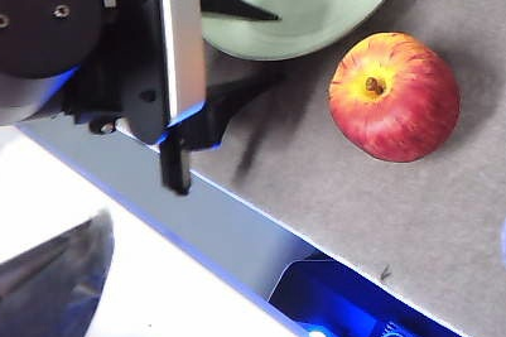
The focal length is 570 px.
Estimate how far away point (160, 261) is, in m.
0.410
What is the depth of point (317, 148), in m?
0.383
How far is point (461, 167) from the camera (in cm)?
33.6
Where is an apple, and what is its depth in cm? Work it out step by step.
Location: (394, 95)
Opposite edges: (340, 61), (449, 134)
Span in the image = sqrt((449 - 340)**2 + (134 - 61)**2) = 131 px
True span ~ 7.3 cm
Depth = focal length * true span / span in the image = 570 * 7.3 / 131 = 31.8 cm
